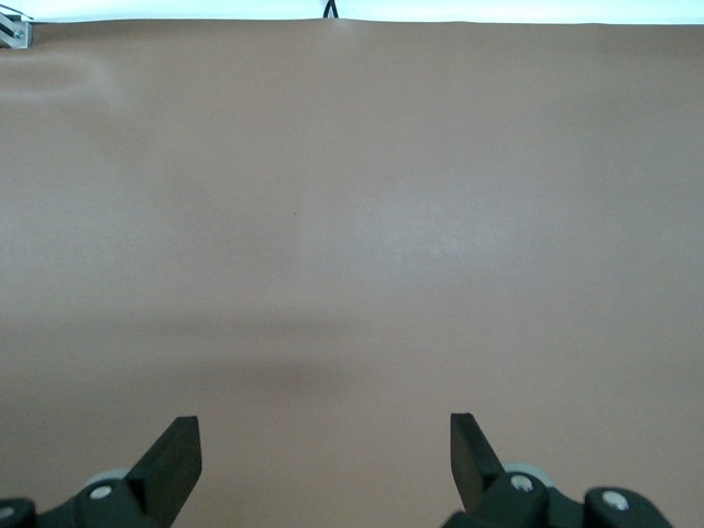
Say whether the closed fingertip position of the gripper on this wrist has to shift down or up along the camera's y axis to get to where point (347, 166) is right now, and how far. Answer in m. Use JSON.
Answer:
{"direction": "up", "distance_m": 0.203}

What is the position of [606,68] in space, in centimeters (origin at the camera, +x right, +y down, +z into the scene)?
(36.2, -28.3, 60.6)

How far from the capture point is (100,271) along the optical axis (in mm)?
627

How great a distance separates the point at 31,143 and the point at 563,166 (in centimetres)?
78.5

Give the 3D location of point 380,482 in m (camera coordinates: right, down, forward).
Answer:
(0.037, 0.314, 0.613)

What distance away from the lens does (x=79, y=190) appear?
62.8cm

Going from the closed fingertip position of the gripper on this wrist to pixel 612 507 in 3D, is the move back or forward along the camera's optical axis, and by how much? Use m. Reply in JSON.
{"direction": "back", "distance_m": 0.071}

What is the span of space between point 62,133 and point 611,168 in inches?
31.78

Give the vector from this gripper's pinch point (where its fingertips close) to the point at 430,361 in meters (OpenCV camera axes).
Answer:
(0.120, 0.078, 0.449)

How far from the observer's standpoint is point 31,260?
629mm

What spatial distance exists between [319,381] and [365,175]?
1.002 ft

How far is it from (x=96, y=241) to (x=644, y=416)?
2.728ft

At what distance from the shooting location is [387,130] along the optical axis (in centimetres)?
61.5

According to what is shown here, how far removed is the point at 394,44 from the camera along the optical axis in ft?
2.021

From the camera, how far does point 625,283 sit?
1.985ft

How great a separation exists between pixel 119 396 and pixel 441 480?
1.597ft

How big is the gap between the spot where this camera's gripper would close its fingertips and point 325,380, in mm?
467

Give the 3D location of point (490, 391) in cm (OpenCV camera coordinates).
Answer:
(19.4, 18.0, 61.0)

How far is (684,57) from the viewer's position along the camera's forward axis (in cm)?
60.3

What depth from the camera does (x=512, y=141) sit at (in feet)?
2.000

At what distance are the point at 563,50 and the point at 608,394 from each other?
498mm

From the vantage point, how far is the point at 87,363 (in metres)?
0.625
